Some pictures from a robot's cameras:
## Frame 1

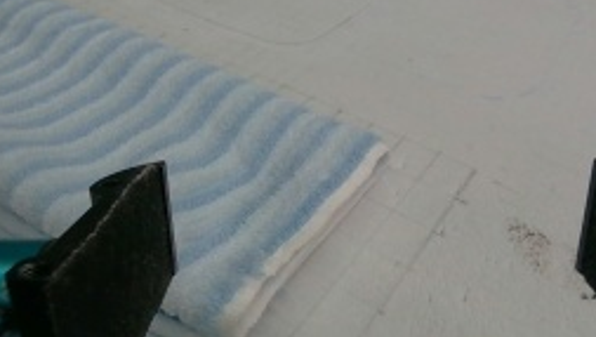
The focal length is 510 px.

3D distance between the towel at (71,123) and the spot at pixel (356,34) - 19 centimeters
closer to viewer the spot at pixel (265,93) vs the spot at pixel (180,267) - The spot at pixel (180,267)
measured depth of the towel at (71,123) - 24 centimeters
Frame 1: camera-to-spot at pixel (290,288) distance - 19 centimeters
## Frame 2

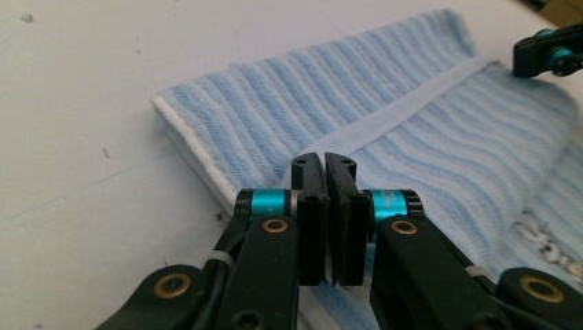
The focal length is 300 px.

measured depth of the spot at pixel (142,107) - 15 centimeters
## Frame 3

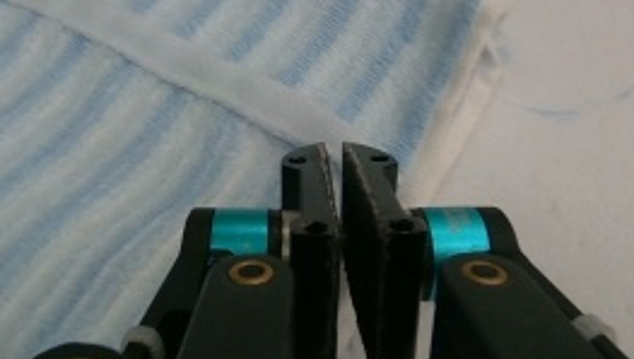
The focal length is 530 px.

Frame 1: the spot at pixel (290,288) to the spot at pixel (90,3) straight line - 28 centimeters
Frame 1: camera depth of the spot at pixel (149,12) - 36 centimeters
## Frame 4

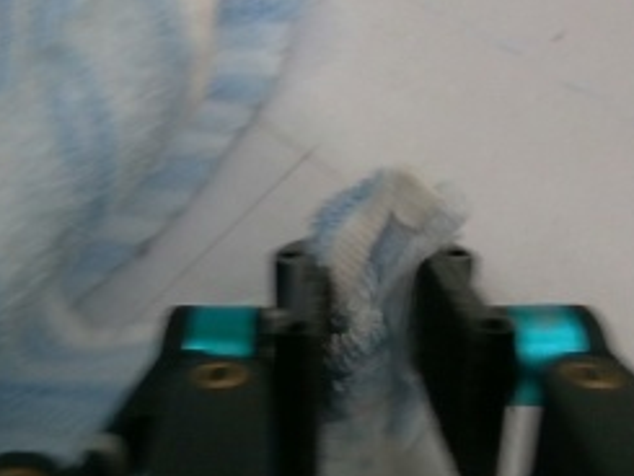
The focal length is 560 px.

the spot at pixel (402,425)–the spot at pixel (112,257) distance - 6 centimeters
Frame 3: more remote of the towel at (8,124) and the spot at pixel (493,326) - The towel at (8,124)
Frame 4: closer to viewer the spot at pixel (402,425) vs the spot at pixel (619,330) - The spot at pixel (402,425)
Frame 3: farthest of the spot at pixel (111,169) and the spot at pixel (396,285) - The spot at pixel (111,169)
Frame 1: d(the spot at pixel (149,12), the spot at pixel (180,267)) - 24 centimeters
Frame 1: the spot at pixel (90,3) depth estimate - 37 centimeters
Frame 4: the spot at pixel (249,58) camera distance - 15 centimeters
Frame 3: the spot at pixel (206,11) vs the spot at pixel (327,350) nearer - The spot at pixel (327,350)
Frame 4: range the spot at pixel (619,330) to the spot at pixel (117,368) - 10 centimeters
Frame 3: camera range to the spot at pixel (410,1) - 16 centimeters
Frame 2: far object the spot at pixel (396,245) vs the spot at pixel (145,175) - The spot at pixel (145,175)
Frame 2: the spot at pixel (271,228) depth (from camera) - 7 centimeters
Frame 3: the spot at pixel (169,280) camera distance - 7 centimeters
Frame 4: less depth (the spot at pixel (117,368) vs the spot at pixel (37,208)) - The spot at pixel (117,368)
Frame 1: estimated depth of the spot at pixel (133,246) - 9 centimeters
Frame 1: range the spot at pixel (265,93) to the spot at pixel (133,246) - 17 centimeters
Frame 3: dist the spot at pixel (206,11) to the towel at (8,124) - 7 centimeters
